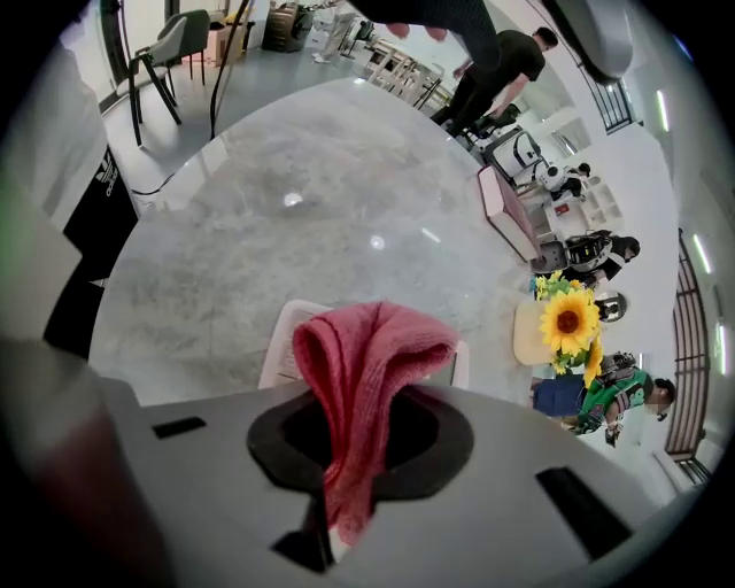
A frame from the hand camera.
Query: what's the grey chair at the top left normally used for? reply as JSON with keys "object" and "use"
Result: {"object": "chair", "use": "sitting on"}
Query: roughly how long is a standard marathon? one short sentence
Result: A marathon is about 42.2 kilometres long.
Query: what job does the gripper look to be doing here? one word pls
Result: Wiping
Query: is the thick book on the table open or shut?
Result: Shut
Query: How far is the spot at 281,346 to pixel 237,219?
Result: 10.3 cm
